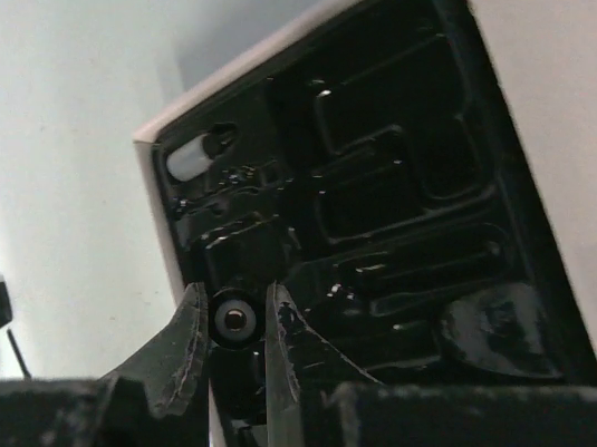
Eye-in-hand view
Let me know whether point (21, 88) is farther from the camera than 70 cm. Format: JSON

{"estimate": false}

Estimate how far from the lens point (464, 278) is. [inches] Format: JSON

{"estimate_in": 8.6}

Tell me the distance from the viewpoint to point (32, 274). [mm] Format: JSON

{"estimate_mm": 498}

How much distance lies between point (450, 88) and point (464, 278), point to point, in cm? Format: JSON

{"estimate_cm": 8.6}

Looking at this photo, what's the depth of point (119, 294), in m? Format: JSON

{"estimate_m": 0.419}

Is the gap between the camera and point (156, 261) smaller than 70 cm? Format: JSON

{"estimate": true}

